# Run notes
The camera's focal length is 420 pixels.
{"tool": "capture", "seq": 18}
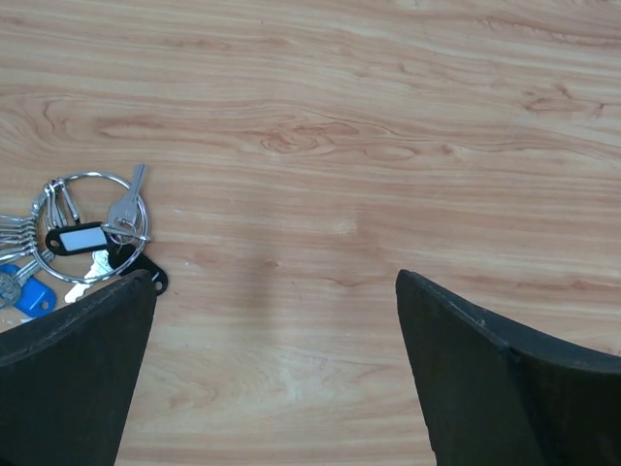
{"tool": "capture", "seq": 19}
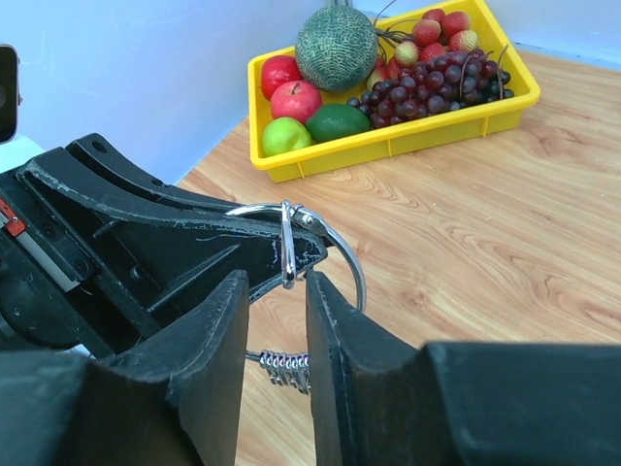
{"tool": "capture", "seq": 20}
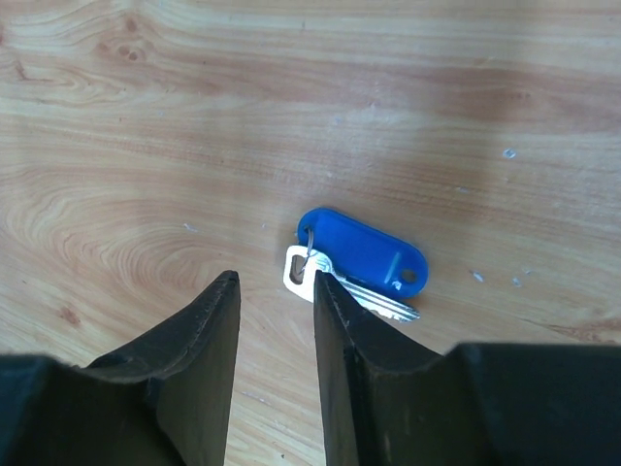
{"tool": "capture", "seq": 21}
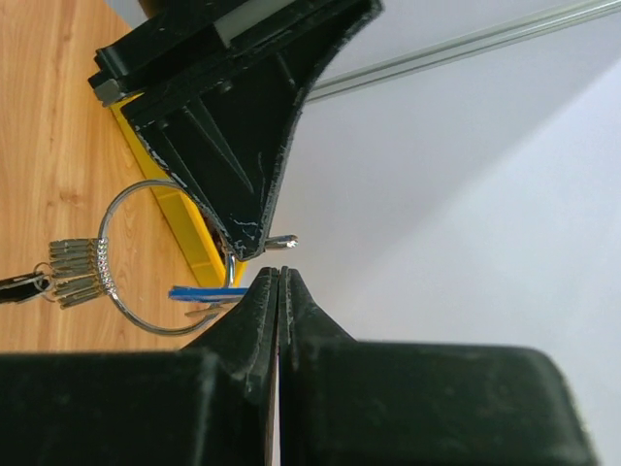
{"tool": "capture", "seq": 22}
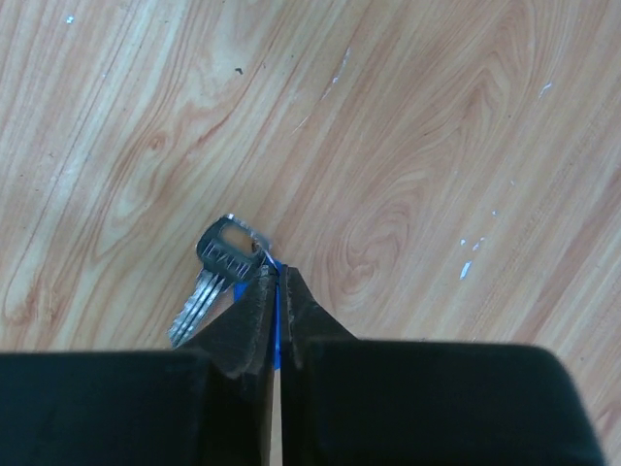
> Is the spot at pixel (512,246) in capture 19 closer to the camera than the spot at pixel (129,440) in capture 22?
no
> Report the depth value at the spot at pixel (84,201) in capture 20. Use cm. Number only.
20.4
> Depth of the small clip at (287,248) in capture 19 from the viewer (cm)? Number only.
16.9
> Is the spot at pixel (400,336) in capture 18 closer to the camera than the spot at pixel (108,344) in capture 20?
no
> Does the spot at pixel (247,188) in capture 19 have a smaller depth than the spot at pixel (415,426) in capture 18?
no
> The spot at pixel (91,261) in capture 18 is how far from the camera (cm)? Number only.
28.8
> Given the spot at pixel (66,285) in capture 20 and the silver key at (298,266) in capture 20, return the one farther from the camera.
spot at pixel (66,285) in capture 20
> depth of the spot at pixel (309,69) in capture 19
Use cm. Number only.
60.1
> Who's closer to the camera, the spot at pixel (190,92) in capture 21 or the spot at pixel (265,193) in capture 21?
spot at pixel (190,92) in capture 21
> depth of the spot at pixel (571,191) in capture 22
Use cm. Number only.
19.3
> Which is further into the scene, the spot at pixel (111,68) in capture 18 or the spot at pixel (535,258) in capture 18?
spot at pixel (535,258) in capture 18
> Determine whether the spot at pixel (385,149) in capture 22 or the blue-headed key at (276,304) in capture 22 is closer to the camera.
blue-headed key at (276,304) in capture 22
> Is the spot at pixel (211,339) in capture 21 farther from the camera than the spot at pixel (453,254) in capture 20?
no
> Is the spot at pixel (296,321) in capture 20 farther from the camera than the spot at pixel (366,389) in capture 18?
no
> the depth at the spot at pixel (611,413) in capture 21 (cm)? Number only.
64.9
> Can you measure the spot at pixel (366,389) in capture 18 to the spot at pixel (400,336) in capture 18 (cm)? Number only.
4.8
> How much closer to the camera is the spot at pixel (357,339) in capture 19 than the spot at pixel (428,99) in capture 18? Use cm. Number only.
29.1
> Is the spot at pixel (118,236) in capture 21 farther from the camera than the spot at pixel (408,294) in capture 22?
yes
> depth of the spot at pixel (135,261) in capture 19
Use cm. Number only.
17.4
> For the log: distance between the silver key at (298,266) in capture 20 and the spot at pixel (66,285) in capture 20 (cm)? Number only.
15.9
